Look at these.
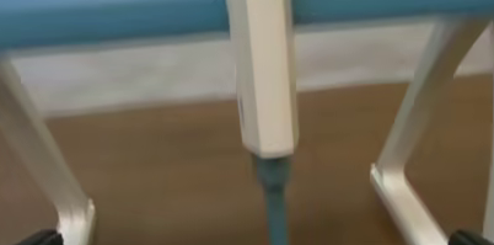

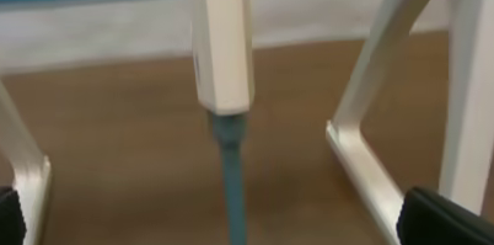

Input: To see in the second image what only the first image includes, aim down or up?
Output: Up.
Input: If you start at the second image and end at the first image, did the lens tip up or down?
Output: Up.
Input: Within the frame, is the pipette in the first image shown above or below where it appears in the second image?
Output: Below.
